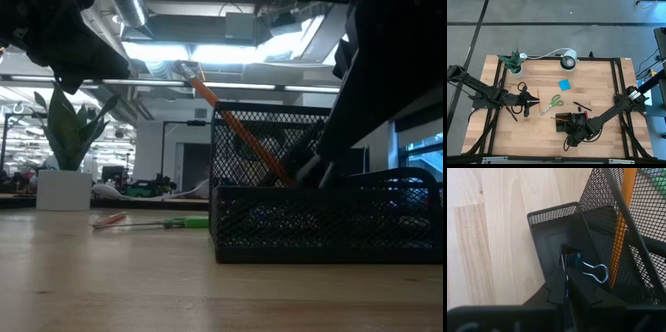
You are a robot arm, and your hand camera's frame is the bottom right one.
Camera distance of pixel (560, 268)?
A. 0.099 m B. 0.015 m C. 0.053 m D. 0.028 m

A

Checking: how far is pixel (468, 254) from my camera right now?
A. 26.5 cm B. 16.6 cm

B

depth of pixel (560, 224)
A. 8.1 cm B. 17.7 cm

B

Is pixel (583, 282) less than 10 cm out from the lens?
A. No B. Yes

B

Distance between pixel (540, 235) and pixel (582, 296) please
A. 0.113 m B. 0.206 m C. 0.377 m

A

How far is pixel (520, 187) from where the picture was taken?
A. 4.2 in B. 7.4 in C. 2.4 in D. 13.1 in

B

